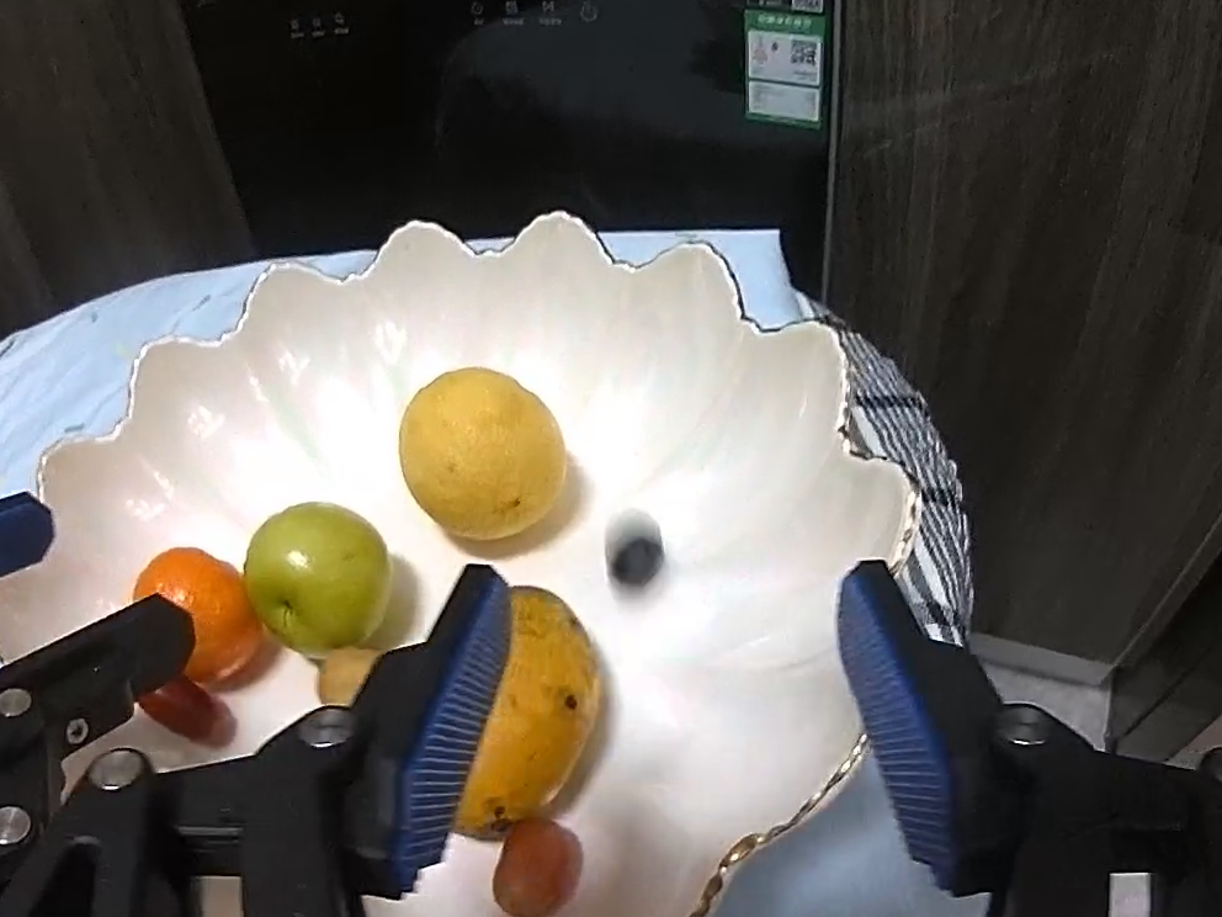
Prompt: I'm curious how wide the lemon at pixel x=479, y=440 is. Report lengths in cm. A rough figure will do. Spell it out.
Response: six centimetres

